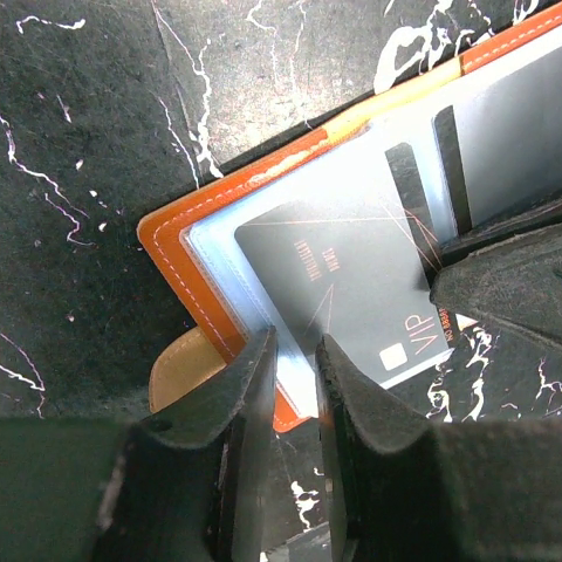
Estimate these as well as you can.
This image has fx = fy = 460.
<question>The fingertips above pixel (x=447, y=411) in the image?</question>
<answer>yes</answer>
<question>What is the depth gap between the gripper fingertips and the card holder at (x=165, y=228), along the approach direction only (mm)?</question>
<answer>7 mm</answer>
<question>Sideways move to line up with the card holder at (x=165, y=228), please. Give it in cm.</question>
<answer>left by 3.4 cm</answer>
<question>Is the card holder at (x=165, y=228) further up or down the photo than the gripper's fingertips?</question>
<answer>up</answer>
